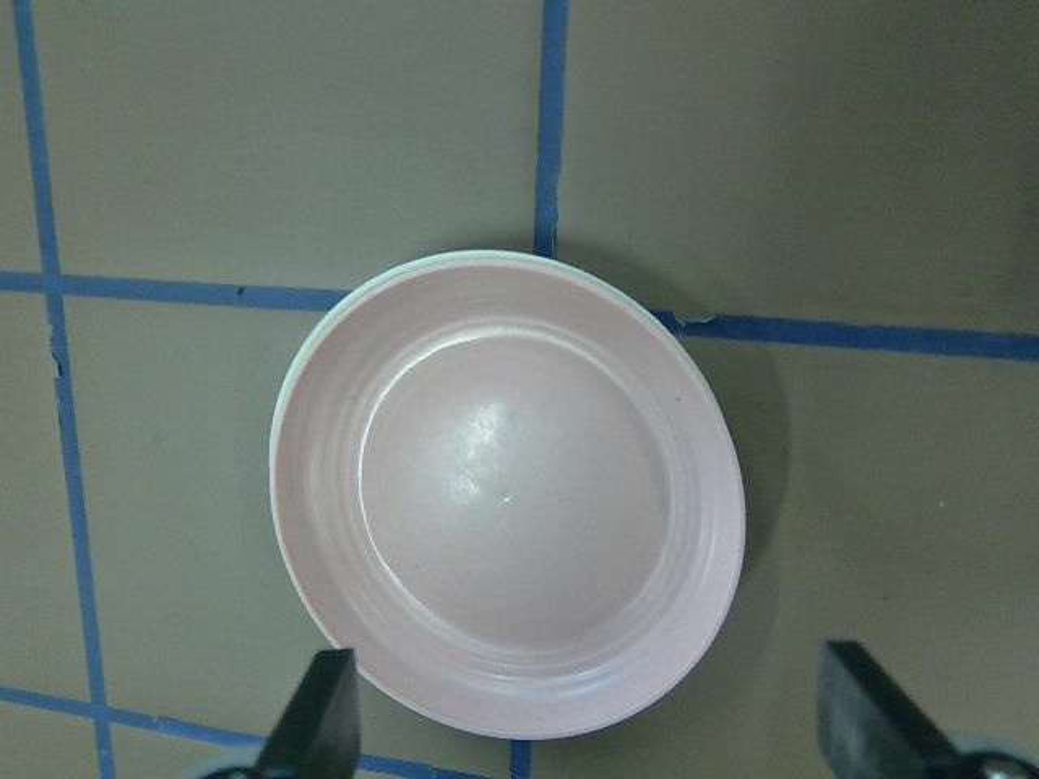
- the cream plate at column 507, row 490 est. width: 20.1 centimetres
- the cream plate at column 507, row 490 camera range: 33.6 centimetres
